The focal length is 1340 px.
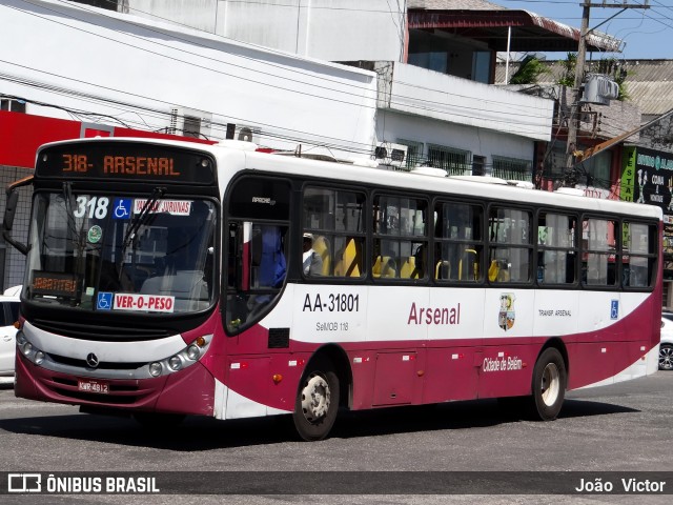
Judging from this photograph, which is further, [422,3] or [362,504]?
[422,3]

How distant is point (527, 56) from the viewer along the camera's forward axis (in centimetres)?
4550

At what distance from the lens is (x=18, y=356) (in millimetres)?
13375

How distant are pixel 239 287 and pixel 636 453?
4.90 metres

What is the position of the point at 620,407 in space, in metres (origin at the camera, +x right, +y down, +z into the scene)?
(4.46, 2.43, 21.05)

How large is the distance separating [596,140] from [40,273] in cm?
3390

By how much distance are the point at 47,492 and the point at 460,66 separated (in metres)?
34.0

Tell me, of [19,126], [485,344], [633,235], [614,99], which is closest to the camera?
[485,344]

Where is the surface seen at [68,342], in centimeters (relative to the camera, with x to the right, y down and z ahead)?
(-257, 86, 1287)

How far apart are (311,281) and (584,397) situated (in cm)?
1052

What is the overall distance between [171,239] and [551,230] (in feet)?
23.3

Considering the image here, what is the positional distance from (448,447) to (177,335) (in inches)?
137

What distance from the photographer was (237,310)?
506 inches

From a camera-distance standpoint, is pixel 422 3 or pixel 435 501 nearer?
pixel 435 501

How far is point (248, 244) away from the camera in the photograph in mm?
13031

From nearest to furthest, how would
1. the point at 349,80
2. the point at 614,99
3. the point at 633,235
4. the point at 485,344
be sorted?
the point at 485,344 < the point at 633,235 < the point at 349,80 < the point at 614,99

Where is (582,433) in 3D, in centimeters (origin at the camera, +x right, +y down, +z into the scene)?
(304, 225, 1664)

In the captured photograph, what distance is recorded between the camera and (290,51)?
132 feet

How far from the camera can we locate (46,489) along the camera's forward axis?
9820 mm

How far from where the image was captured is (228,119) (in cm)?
3203

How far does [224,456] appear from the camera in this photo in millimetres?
12352

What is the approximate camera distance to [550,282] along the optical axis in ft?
59.3

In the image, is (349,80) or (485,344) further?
(349,80)
